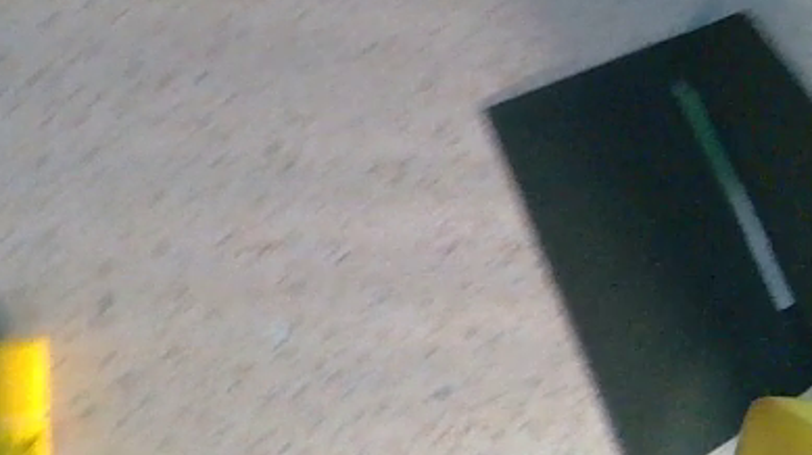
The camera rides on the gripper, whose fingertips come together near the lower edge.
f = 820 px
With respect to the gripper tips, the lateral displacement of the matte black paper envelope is 0.171 m to the right.
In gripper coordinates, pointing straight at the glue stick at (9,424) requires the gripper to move down.
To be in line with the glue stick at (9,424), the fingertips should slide 0.098 m to the left.
